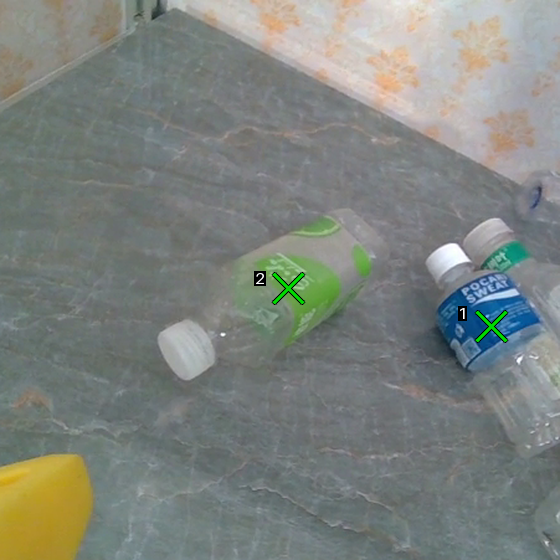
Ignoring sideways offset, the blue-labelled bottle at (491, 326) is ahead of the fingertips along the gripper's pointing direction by 21.9 cm.
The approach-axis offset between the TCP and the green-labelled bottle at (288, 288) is 19.6 cm.
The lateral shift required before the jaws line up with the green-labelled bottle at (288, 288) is 2.6 cm to the left.
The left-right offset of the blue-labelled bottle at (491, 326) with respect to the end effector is 10.6 cm to the right.
